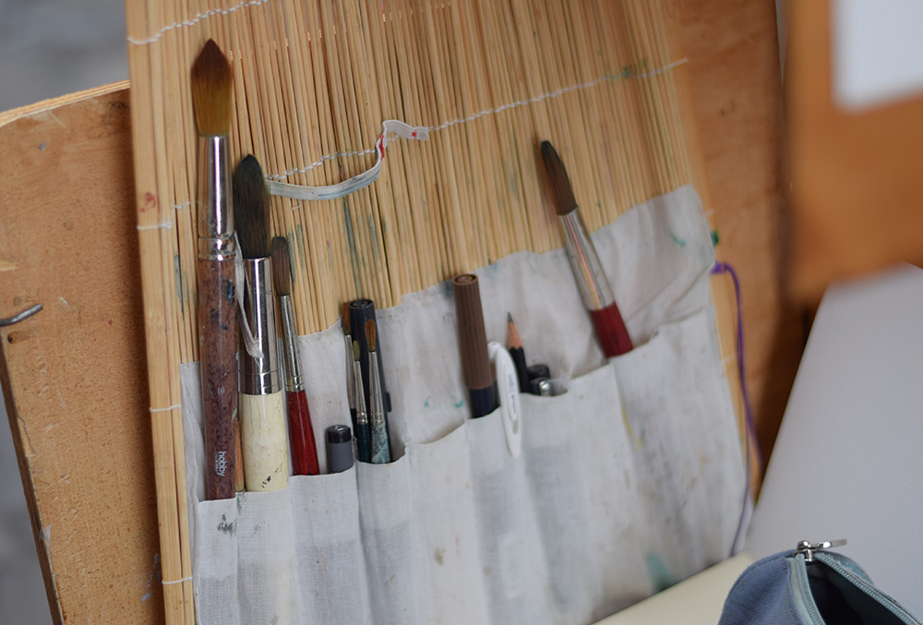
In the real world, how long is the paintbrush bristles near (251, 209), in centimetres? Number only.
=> 4.3
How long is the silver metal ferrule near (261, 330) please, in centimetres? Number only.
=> 5.8
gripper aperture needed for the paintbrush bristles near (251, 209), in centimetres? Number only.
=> 1.5
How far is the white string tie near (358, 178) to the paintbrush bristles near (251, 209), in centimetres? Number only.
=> 5.0
